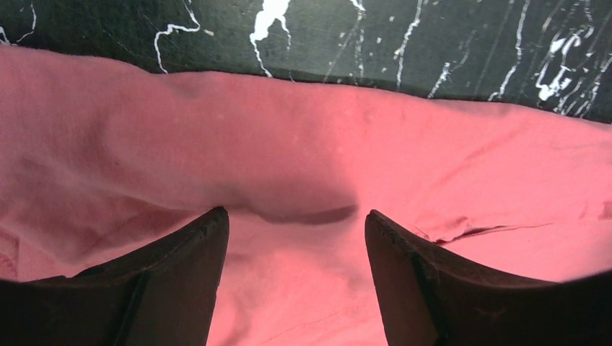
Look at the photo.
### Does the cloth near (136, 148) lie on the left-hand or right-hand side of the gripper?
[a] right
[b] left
[b] left

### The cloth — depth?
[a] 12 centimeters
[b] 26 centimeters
[a] 12 centimeters

